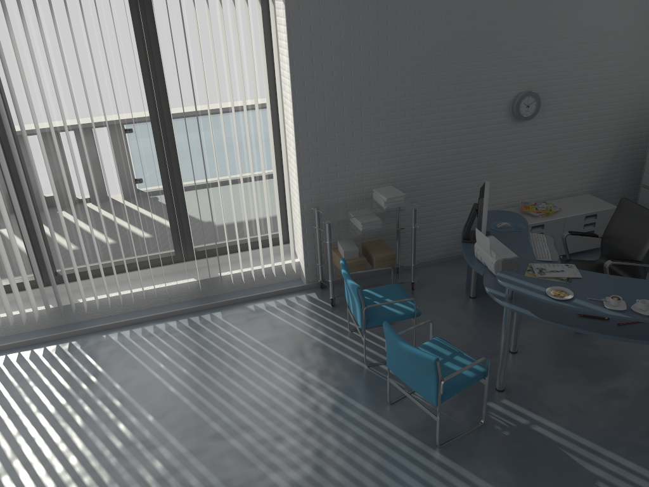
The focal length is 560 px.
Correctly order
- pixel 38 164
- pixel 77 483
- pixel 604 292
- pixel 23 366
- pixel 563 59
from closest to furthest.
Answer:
pixel 77 483, pixel 604 292, pixel 23 366, pixel 38 164, pixel 563 59

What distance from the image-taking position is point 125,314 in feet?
17.0

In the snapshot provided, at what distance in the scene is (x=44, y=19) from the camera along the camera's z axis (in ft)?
14.5

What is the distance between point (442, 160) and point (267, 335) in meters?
2.32

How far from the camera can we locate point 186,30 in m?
4.77

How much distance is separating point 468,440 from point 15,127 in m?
4.27

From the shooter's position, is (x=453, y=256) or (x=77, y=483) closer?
(x=77, y=483)

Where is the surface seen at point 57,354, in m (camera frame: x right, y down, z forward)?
(-2.21, 0.92, 4.66)

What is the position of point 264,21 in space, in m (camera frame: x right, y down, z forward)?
(-0.52, -1.92, 4.86)

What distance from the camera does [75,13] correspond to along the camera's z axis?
448 centimetres

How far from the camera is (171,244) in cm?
549

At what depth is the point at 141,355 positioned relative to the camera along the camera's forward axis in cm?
459

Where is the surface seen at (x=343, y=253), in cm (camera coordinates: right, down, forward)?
(17, 9, 498)

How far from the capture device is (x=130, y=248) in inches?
212

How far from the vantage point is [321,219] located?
17.1 feet

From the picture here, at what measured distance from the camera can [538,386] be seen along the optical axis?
4010 mm

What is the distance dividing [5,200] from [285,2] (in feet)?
9.60

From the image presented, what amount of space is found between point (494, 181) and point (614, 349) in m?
2.00

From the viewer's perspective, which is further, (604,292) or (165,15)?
(165,15)

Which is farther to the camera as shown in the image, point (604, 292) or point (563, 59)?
point (563, 59)

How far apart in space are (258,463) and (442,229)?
3088 millimetres

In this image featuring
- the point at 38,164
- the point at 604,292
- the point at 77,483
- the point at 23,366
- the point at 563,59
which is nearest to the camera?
the point at 77,483

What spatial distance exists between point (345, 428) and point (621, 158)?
4.34 meters
